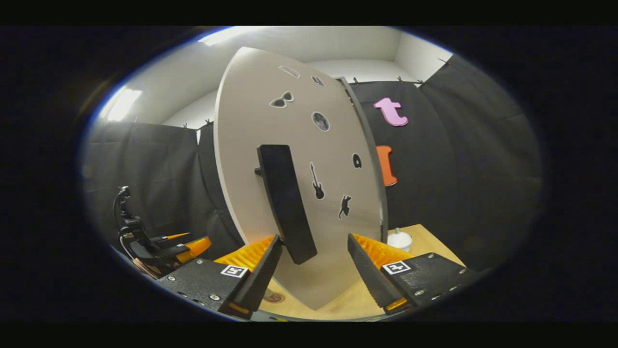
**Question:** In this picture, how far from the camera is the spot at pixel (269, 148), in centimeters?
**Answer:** The depth is 12.7 cm.

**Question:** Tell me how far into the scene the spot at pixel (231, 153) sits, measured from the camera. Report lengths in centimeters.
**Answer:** Roughly 12.2 cm.

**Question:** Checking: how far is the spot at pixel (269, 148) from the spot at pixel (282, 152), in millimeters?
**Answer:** Close to 15 mm.

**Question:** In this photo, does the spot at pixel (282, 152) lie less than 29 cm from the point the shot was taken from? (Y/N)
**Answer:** Y

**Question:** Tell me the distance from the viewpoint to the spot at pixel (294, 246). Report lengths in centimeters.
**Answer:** I'd estimate 13.9 cm.

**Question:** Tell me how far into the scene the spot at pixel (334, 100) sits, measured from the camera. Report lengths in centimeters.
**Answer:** It's about 26.7 cm away.

